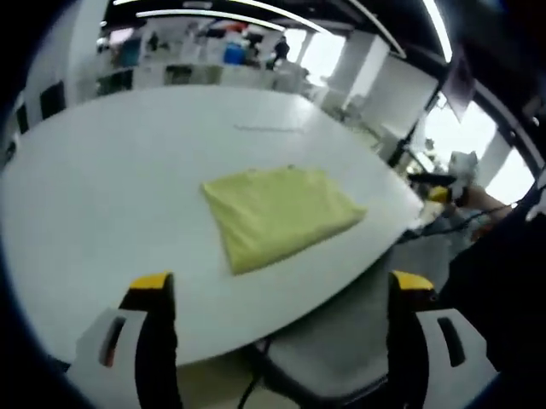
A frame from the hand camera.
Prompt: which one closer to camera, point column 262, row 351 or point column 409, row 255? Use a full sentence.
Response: Between point column 262, row 351 and point column 409, row 255, the one that comes first in depth is point column 262, row 351.

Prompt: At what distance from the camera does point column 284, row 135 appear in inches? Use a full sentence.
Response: From the viewpoint of this photo, point column 284, row 135 is 26.1 inches away.

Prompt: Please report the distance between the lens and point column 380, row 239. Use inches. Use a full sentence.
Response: Point column 380, row 239 is at a depth of 17.1 inches.

